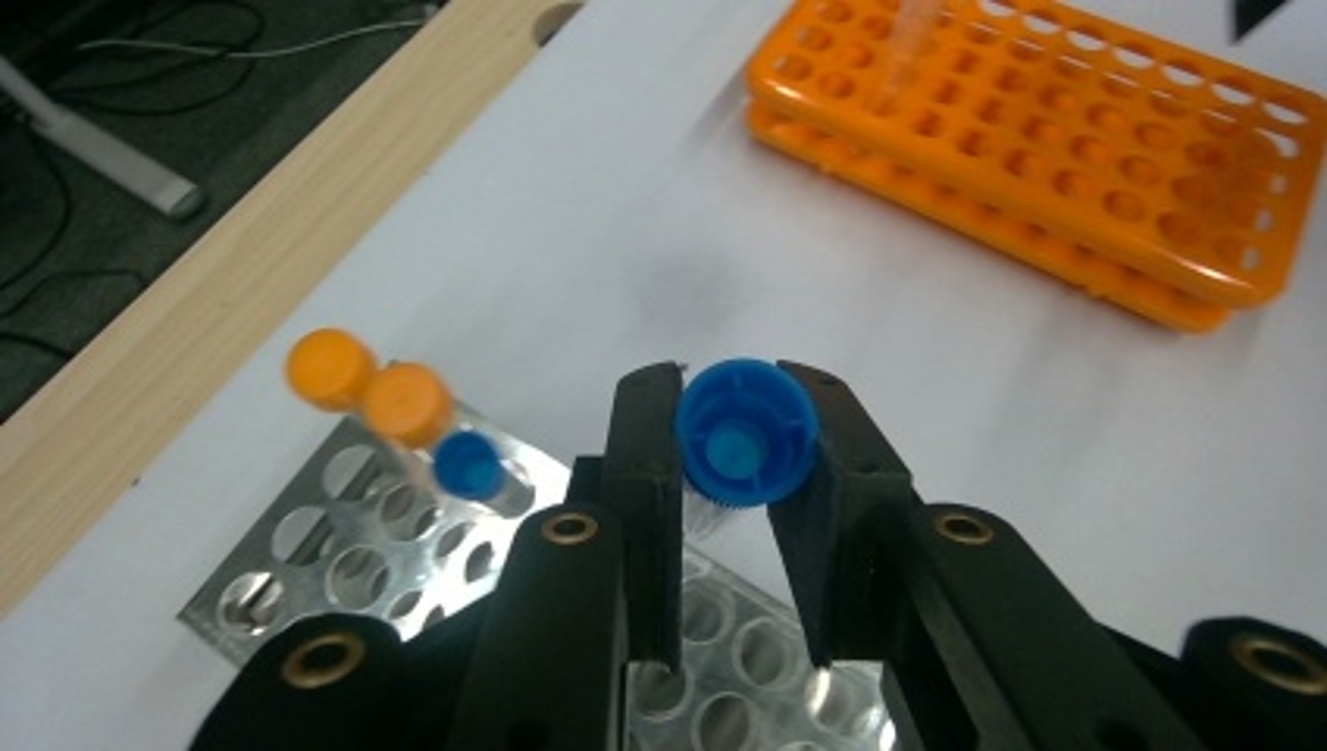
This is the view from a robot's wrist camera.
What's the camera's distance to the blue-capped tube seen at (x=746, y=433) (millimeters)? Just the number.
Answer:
84
